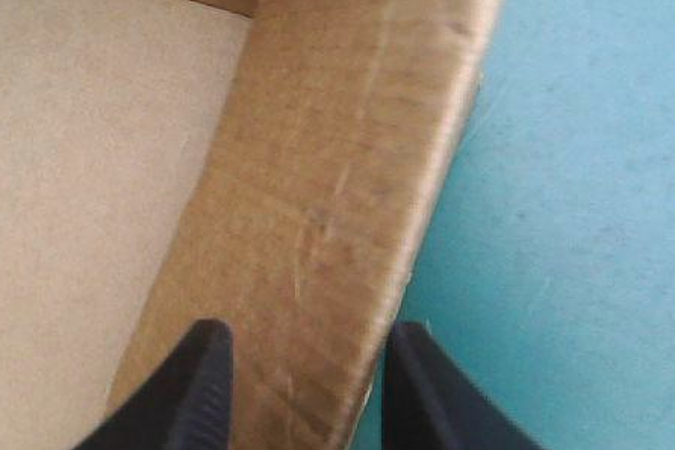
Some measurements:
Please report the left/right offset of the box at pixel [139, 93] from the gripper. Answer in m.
It's 0.050m left.
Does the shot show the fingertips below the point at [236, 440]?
No.
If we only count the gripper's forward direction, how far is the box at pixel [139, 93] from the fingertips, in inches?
4.7in forward.
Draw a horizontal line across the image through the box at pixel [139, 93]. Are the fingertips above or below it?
In the image, the fingertips are below the box at pixel [139, 93].
